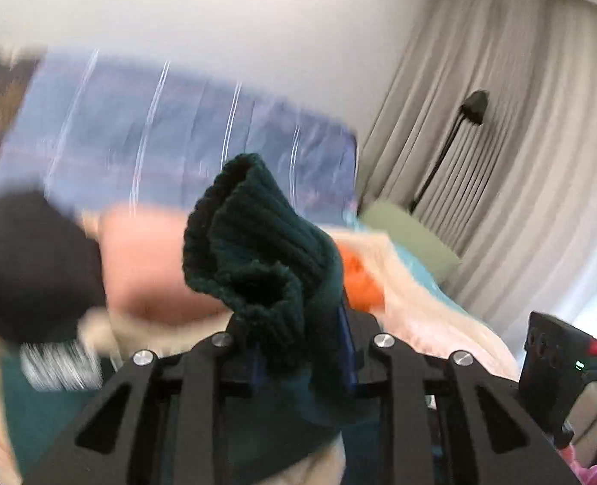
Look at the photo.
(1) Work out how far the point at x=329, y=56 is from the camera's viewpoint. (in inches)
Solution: I'd estimate 45.0 inches.
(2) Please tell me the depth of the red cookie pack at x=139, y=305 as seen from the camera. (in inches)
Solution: I can't spot any red cookie pack.
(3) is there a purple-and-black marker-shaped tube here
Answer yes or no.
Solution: no
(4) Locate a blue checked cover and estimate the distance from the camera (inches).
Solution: x=172, y=138, 31.3 inches
